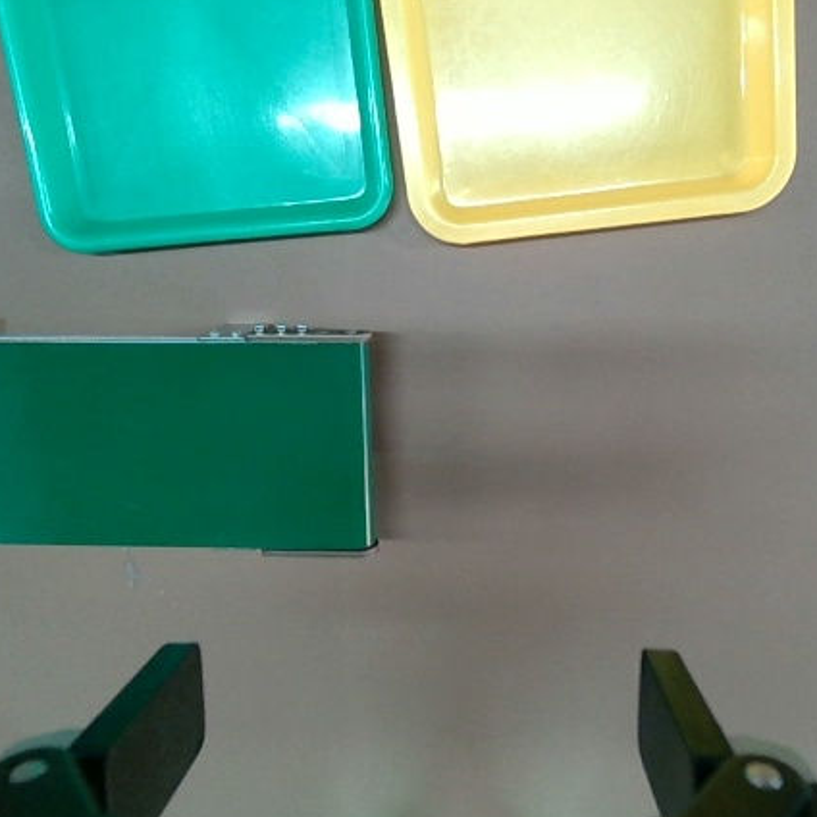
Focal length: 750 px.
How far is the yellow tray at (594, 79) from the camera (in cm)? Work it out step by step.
Real size ≈ 26.7 cm
Opposite edges: (394, 88), (793, 81)
Size in pixels = √((793 − 394)² + (88 − 81)²) = 399 px
Depth = focal length × real size ÷ size in pixels = 750 × 26.7 ÷ 399 = 50.2 cm
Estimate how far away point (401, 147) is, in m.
0.513
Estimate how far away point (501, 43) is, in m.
0.511
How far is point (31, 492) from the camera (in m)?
0.526
